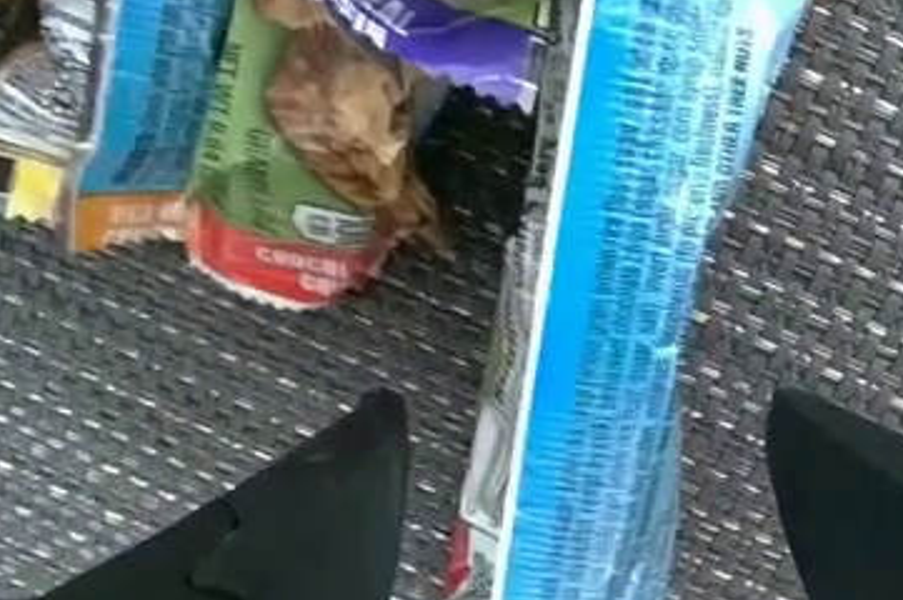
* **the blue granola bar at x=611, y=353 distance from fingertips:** 0.028 metres.
